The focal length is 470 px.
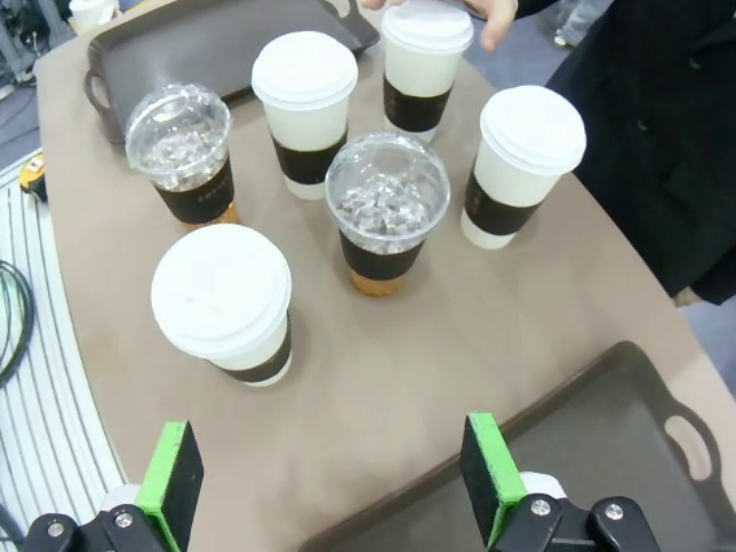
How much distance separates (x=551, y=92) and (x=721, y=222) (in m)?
0.286

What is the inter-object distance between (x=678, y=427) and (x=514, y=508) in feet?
1.419

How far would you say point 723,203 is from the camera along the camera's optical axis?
0.420 metres

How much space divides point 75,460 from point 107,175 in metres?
0.369

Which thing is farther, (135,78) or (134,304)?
(135,78)

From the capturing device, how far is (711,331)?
4.902 ft

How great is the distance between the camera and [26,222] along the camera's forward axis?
2.093ft

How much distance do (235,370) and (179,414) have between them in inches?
4.72

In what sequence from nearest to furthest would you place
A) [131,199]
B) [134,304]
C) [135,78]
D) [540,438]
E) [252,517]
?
[252,517] < [540,438] < [134,304] < [131,199] < [135,78]

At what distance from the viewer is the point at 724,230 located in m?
0.447

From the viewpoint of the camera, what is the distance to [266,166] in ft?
1.714

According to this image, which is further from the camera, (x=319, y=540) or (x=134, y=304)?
(x=134, y=304)

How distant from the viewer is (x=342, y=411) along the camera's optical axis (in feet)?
1.348

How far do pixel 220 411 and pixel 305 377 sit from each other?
8.6 cm

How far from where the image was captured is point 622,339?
17.69 inches

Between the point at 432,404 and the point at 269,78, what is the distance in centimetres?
31.7

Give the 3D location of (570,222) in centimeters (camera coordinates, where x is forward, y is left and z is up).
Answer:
(51.0, -23.4, 6.2)

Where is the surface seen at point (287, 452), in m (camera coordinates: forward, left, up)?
(0.392, 0.072, -0.155)

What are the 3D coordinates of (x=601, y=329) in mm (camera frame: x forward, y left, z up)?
(454, -246, -56)

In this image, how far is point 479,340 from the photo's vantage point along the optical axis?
1.458 ft

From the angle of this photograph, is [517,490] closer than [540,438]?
Yes

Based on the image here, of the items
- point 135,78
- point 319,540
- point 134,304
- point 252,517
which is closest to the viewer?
point 319,540

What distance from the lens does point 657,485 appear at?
379 millimetres
